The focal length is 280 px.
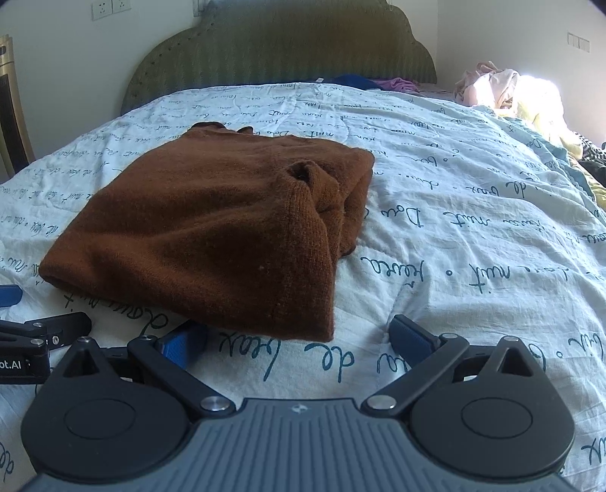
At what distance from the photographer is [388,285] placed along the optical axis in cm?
16.0

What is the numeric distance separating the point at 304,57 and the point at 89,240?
1.46 meters

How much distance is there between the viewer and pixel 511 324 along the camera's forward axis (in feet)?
0.41

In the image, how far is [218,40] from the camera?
94.3 cm

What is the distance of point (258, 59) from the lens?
109.6 centimetres

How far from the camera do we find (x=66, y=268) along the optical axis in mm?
136

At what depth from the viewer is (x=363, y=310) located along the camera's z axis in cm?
14.6

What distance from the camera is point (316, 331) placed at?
105mm

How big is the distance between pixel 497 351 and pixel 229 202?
0.514ft

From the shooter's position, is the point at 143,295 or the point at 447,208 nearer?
the point at 143,295

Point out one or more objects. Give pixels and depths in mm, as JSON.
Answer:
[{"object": "green padded headboard", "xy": [280, 49], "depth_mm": 1117}]

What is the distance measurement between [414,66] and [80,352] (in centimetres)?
227.4

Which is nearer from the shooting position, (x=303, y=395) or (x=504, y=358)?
(x=504, y=358)

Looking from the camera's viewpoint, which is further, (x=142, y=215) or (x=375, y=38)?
(x=375, y=38)

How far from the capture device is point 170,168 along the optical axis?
212 millimetres

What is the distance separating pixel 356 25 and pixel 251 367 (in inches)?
70.49

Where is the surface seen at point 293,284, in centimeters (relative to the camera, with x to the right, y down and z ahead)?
(-0.2, 1.2, 10.9)

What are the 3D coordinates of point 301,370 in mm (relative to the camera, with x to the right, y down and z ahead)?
(1, 52, 119)
